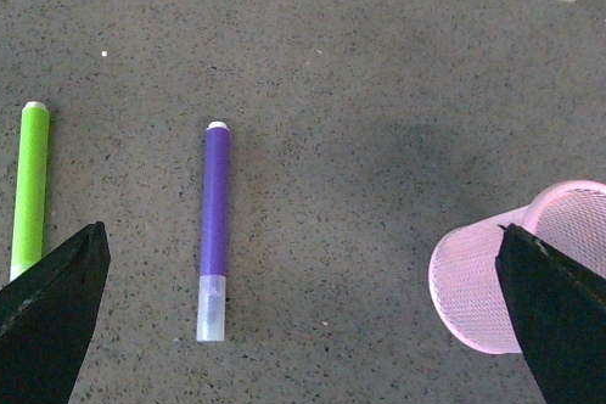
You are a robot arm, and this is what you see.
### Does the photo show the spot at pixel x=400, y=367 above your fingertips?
No.

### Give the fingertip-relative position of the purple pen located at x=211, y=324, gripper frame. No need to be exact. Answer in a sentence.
In the end effector's own frame, reaching the purple pen located at x=211, y=324 takes a move of 0.03 m to the left, 0.15 m down and 0.10 m forward.

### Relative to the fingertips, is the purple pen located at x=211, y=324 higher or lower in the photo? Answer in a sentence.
The purple pen located at x=211, y=324 is lower in the photo.

